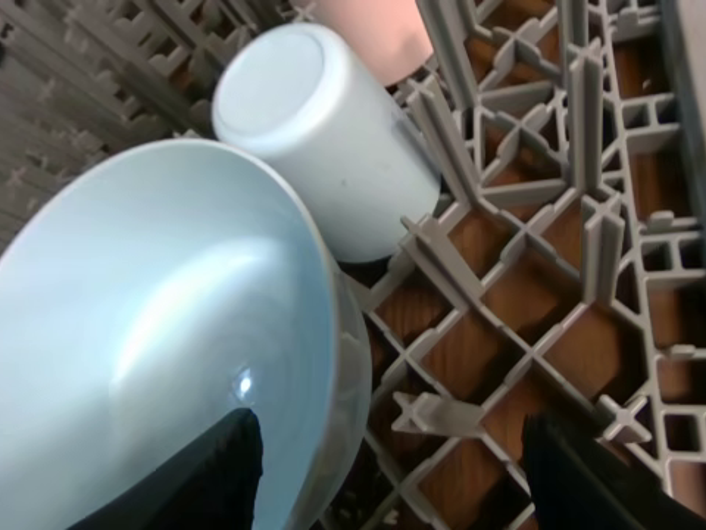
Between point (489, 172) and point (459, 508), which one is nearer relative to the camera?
point (459, 508)

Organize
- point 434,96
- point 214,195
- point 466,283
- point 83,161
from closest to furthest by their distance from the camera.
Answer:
point 214,195 < point 434,96 < point 466,283 < point 83,161

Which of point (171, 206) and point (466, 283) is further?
point (466, 283)

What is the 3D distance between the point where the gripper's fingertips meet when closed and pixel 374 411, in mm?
130

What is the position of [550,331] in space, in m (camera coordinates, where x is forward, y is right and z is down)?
(0.185, 0.079, 0.027)

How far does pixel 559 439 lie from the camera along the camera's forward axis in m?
0.076

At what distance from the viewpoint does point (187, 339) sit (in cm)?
15.7

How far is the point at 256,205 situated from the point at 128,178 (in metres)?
0.037

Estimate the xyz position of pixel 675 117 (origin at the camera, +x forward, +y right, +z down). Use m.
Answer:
(0.200, 0.144, -0.066)

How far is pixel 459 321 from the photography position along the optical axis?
0.222m

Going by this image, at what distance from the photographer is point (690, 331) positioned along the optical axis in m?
0.179

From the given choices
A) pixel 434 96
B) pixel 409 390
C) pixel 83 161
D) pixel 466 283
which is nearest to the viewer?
pixel 434 96

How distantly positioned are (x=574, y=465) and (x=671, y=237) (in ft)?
0.492

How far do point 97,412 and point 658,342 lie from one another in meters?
0.204

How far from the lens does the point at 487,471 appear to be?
196mm

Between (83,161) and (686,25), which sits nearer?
(686,25)

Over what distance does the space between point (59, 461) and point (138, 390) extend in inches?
1.05

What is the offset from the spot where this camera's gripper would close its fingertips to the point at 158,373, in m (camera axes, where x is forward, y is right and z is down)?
(0.062, -0.069, 0.000)

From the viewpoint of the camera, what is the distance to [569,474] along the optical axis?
0.071 metres

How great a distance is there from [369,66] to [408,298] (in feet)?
0.393

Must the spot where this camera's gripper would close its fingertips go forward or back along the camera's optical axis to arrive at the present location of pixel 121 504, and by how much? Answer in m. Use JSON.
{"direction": "back", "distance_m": 0.034}

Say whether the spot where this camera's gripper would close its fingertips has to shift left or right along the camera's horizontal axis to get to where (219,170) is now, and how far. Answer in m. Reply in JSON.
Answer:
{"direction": "left", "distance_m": 0.043}

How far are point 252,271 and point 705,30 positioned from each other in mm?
212

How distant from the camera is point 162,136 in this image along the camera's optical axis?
1.174 feet

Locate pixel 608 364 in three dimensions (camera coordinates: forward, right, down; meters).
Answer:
(0.189, 0.106, 0.041)

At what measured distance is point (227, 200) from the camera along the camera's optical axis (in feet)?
0.469

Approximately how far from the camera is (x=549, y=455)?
0.080 meters
